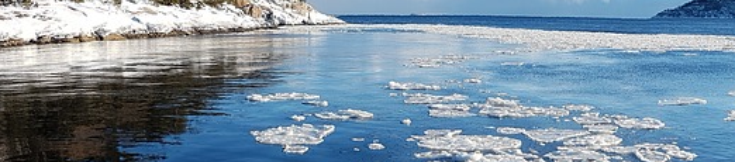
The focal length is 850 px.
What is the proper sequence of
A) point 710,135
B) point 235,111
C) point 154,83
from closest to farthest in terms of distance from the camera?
point 710,135 < point 235,111 < point 154,83

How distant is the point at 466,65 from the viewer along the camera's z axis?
2985cm

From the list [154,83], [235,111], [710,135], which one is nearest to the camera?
[710,135]

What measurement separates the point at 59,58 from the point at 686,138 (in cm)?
3063

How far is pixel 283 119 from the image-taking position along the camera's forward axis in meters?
15.0

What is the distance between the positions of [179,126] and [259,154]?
3.40 metres

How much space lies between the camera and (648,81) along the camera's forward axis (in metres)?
22.2

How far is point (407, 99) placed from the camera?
17.8m

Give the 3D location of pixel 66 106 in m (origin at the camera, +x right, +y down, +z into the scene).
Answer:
(-5.73, 0.49, 17.29)

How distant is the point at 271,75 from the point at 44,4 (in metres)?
46.0

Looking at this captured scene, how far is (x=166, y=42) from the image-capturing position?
56513 mm

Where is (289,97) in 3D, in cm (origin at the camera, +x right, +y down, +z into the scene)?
(-162, 36, 1867)

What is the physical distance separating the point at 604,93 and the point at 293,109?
7.13m

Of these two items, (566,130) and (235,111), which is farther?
(235,111)

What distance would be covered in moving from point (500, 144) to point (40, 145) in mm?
6199

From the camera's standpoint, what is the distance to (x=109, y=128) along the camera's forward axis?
13.8 m

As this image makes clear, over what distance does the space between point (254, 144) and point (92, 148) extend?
6.83 ft

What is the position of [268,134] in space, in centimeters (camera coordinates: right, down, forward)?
(-143, 79, 1293)

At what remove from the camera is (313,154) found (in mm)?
11030

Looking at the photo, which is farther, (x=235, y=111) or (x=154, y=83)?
(x=154, y=83)

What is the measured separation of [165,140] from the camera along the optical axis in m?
12.6

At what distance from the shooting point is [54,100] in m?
18.5
